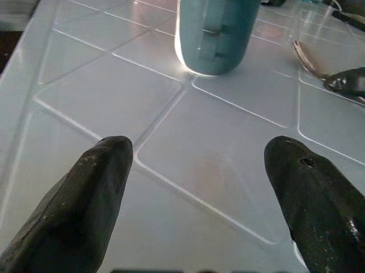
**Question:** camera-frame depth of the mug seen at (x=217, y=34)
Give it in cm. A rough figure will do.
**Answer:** 20 centimetres

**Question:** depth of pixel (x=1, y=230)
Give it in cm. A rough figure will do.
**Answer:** 10 centimetres

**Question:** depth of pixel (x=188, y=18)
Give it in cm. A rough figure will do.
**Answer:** 21 centimetres

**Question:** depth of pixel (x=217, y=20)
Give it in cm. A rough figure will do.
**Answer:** 19 centimetres

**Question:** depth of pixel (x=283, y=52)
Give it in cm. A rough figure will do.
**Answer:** 32 centimetres

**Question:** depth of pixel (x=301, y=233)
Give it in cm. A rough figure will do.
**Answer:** 7 centimetres

